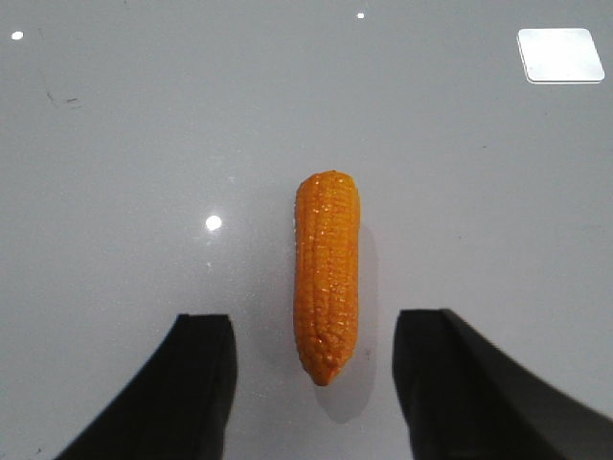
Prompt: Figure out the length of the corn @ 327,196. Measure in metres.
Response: 0.133 m.

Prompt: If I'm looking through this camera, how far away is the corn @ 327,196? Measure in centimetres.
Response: 30.2 cm.

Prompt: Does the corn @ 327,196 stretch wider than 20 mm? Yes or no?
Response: Yes.

